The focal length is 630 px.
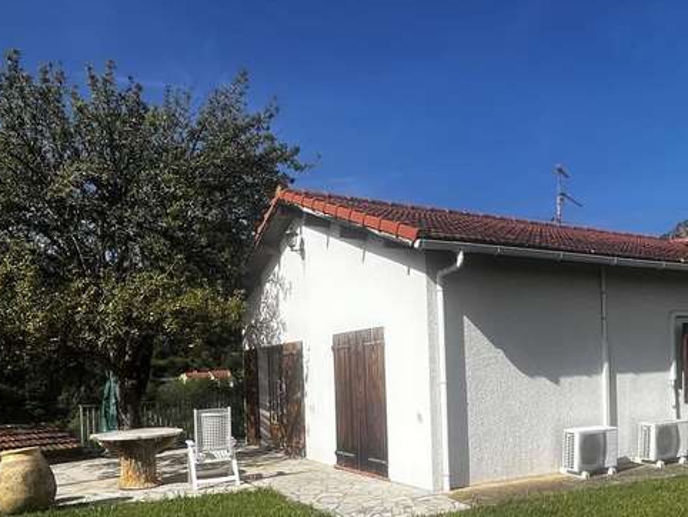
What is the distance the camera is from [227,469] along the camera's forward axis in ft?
35.4

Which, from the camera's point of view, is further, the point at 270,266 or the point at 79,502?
the point at 270,266

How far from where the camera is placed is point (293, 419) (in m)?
12.2

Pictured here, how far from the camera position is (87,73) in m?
12.4

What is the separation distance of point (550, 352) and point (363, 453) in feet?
10.7

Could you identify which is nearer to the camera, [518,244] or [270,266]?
[518,244]

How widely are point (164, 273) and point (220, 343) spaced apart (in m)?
5.47

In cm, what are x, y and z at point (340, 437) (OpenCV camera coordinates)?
(-5, 307, 1031)

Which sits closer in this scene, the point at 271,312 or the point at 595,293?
the point at 595,293

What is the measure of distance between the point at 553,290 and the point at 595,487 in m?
2.89

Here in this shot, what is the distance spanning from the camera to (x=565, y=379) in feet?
29.2

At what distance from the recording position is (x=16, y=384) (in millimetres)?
17669

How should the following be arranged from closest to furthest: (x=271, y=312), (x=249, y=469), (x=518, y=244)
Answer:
(x=518, y=244), (x=249, y=469), (x=271, y=312)

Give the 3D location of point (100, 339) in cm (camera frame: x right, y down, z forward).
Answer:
(-402, 146, 1086)

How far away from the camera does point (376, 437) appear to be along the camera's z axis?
360 inches

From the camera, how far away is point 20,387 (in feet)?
60.1

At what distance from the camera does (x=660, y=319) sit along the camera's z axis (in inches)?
396

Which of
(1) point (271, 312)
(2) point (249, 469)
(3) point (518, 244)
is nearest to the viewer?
(3) point (518, 244)

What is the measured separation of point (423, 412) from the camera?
26.7 ft

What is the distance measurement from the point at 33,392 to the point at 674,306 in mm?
17947

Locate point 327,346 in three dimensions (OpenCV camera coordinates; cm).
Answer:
(-25, 159, 1088)

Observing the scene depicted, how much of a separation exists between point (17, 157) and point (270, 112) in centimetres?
466

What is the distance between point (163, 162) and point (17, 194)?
2453 mm
